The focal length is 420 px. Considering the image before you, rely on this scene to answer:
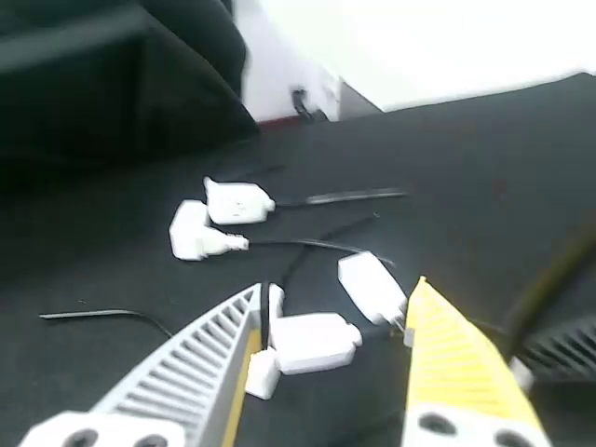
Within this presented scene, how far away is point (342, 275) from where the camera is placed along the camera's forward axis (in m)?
0.329

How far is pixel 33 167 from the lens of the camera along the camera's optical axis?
16.42 inches

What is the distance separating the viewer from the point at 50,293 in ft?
1.062

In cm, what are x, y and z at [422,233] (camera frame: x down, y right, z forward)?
(1.3, 11.6, 36.6)

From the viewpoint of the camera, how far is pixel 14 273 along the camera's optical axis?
338 mm

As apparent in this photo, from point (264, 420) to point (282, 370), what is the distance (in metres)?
0.033

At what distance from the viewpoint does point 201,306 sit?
0.314 metres

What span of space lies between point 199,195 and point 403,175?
0.202 m

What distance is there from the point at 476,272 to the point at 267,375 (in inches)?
7.21

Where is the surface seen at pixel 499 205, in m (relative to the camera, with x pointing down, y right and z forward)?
(-0.012, 0.194, 0.390)

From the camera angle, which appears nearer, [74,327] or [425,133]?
[74,327]

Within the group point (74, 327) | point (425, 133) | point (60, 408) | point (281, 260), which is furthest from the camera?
point (425, 133)

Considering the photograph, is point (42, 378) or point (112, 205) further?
point (112, 205)

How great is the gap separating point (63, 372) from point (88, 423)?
9.65 inches

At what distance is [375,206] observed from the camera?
1.283 ft

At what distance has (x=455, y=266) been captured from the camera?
0.338 m

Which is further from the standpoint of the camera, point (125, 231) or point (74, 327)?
point (125, 231)

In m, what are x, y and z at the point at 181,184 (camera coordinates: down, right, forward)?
(-0.033, -0.105, 0.417)

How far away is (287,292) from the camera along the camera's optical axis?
322 millimetres

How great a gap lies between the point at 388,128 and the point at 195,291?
0.296m

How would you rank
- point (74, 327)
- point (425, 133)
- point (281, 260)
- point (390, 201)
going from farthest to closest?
point (425, 133) → point (390, 201) → point (281, 260) → point (74, 327)

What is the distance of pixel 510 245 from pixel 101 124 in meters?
0.389

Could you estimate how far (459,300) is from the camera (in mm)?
315
